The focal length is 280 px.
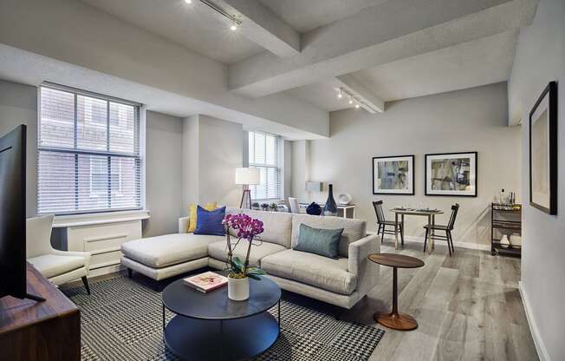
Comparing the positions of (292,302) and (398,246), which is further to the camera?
(398,246)

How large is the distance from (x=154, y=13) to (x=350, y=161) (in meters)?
5.13

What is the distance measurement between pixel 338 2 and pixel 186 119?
318 centimetres

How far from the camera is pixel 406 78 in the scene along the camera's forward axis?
482 cm

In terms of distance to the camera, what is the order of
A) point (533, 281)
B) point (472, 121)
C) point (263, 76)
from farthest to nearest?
point (472, 121) > point (263, 76) > point (533, 281)

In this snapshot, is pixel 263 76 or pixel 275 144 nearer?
pixel 263 76

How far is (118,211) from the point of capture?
165 inches

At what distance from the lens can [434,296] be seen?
314 cm

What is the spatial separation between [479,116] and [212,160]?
16.6 feet

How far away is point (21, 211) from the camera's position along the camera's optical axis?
98 cm

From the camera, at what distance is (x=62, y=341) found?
99 centimetres

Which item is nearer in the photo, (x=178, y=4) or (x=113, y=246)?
(x=178, y=4)

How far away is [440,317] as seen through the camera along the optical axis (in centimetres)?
265

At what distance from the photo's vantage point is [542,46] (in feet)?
7.00

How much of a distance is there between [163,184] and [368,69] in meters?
3.86

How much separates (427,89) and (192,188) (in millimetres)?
4817

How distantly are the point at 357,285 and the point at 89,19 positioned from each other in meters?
3.74

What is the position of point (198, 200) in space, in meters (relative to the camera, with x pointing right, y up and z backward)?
(-1.44, -0.35, -4.73)

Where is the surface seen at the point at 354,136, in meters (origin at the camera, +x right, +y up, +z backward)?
(1.77, 1.07, -6.79)

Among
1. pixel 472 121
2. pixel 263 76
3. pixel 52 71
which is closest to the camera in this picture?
pixel 52 71

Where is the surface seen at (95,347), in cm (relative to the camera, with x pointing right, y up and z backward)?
(-145, -130, -216)

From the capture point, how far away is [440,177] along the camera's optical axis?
5.68 metres

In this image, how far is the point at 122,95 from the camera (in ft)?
12.2
